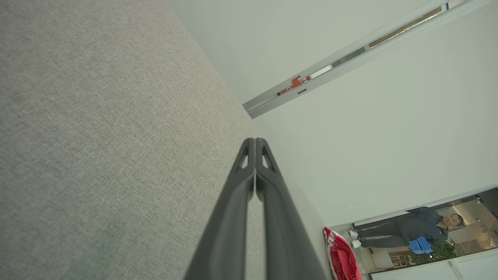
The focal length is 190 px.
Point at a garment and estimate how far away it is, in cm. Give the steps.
Position in the image: (342, 257)
Opposite edges: (329, 257), (352, 251)
Span in the image = √((352 - 329)² + (257 - 251)²) = 24 px
Real span ≈ 6.7 cm
Distance = focal length · real span / span in the image = 190 · 6.7 / 24 = 53.0 cm
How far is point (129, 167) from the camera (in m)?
0.17
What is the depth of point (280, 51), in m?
0.68
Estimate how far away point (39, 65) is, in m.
0.14
